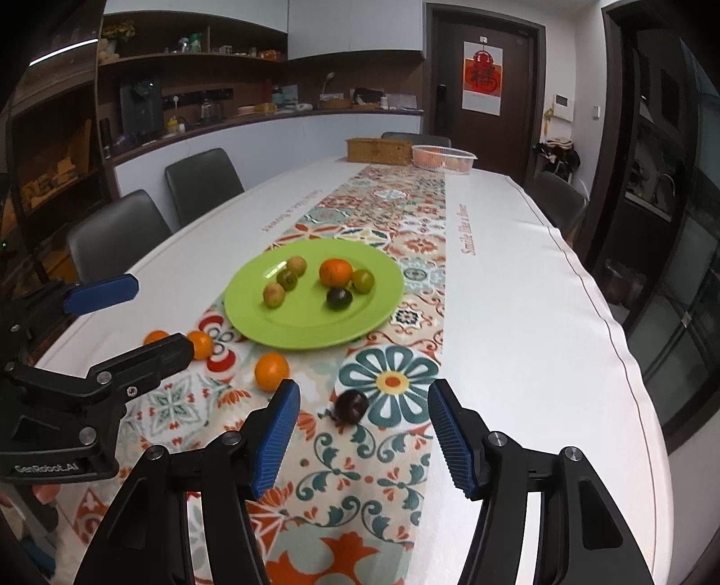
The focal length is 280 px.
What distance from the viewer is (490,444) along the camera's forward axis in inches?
2.86

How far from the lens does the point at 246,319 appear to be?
28.3 cm

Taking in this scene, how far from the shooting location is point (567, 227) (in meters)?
0.52

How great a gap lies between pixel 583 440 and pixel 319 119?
88.43 inches

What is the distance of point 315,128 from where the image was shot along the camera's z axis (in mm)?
1760

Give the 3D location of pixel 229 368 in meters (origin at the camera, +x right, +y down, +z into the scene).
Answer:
(-0.136, 0.059, 0.252)

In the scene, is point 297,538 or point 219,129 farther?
point 219,129

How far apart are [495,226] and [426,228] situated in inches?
6.66

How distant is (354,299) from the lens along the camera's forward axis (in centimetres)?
32.4

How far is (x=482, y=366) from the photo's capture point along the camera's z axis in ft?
0.84

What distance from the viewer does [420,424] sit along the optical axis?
21.1 centimetres

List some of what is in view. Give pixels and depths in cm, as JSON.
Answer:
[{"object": "floral runner", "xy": [360, 473], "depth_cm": 18.0}, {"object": "tablecloth", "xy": [518, 315], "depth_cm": 31.3}, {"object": "plum", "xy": [352, 405], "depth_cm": 20.3}]

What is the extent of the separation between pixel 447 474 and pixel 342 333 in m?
0.16

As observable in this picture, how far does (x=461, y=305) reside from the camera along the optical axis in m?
0.33

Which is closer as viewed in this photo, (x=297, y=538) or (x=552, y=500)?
(x=552, y=500)

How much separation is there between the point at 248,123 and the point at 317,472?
1663 millimetres

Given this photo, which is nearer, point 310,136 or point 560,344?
point 560,344

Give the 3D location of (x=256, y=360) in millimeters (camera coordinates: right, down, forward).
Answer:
(-108, 50, 261)
